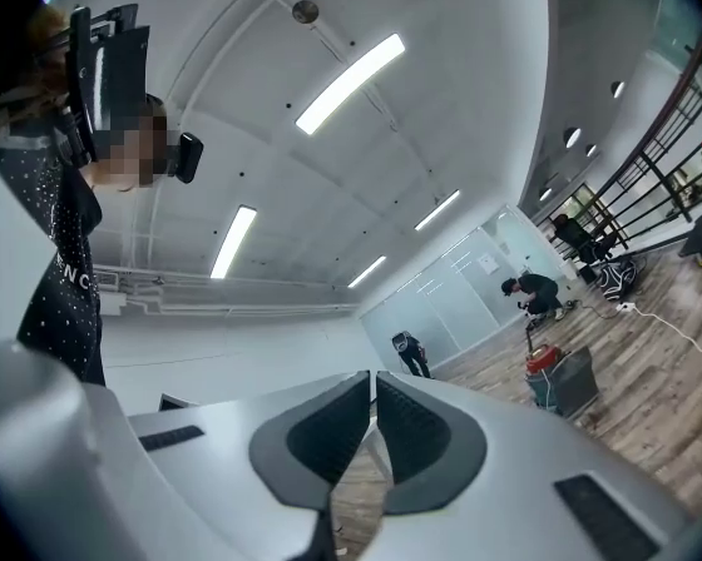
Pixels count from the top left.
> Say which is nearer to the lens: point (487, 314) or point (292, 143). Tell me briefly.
I'd say point (292, 143).
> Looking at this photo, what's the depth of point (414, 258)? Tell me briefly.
Around 5.15 meters.
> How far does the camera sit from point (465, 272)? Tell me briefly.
Point (465, 272) sits about 4.25 meters away.
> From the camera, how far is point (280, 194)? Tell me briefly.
About 2.95 meters.
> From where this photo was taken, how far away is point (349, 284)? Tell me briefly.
About 5.00 meters.
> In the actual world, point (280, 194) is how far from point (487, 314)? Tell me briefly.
Around 5.05 meters, point to point.
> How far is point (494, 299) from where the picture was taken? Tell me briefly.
3.76 meters from the camera.
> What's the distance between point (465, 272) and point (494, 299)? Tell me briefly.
I'd say 0.99 meters.
